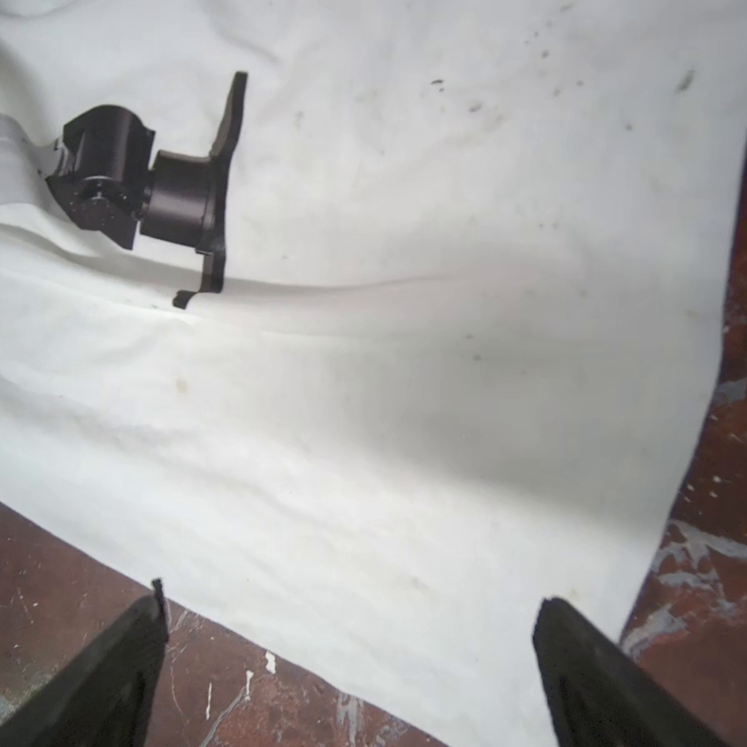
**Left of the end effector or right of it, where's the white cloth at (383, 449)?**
right

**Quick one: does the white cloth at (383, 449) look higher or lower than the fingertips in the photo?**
higher

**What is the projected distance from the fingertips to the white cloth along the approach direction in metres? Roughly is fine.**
0.08

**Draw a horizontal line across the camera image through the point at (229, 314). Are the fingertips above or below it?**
below

